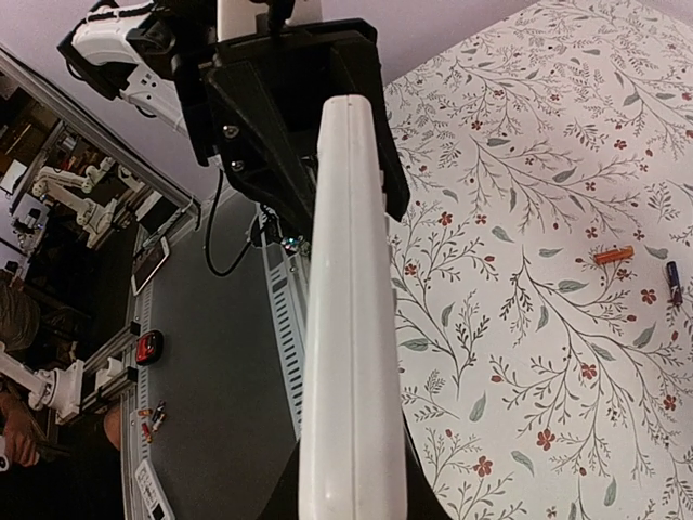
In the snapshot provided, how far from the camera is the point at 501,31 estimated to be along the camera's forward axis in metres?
0.56

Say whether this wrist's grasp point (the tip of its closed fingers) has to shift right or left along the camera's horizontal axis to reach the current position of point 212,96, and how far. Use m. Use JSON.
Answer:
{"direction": "left", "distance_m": 0.056}

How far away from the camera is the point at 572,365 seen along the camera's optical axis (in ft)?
0.96

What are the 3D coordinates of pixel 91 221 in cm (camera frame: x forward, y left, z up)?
(110.9, 92.4, 13.2)

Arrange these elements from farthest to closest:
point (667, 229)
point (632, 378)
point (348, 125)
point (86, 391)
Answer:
1. point (86, 391)
2. point (667, 229)
3. point (632, 378)
4. point (348, 125)

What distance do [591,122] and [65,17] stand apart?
2.826 ft

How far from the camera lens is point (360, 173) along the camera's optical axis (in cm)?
9.1

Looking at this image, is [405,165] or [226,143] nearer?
[226,143]

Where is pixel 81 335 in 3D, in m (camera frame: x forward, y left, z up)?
(2.749, 2.452, -0.708)

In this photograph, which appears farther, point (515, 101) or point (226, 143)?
point (515, 101)

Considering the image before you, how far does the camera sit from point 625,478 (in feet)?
0.71

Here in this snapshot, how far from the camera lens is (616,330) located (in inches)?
11.04

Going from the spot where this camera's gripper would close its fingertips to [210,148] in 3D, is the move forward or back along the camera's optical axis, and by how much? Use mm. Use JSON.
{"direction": "forward", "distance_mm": 87}

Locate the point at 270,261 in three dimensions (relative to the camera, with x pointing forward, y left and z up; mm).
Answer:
(579, 124, -5)

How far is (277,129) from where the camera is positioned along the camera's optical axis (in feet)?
0.42

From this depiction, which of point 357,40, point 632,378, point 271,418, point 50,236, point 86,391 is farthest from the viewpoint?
point 50,236

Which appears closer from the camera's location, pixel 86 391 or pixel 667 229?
pixel 667 229

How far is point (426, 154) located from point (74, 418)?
100.7 cm

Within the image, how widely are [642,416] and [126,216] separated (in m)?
1.40

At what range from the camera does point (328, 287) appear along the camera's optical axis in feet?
0.23

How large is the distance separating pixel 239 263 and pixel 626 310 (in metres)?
0.56

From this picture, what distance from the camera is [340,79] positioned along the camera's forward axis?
152 mm

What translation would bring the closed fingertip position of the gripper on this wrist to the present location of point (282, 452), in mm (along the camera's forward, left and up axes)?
(311, 82, -183)

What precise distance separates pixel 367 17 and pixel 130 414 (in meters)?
0.88

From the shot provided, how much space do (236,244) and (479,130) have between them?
45.2 cm

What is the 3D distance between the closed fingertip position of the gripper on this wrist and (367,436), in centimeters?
4.9

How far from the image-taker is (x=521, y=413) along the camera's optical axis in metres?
0.30
